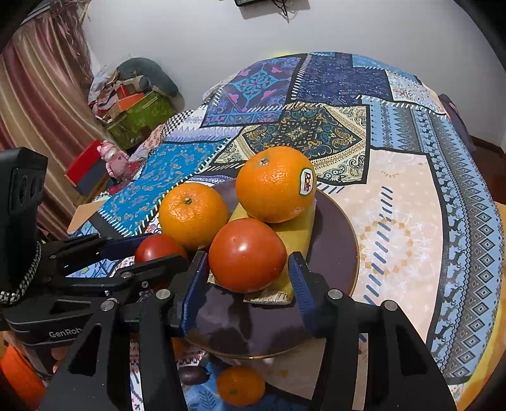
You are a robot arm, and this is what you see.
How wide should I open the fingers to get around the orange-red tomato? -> ~0.045 m
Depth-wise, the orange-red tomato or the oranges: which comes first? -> the orange-red tomato
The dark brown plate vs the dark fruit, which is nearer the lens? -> the dark fruit
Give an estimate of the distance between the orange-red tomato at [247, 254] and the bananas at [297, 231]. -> ~0.060 m
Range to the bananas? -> ~0.150 m
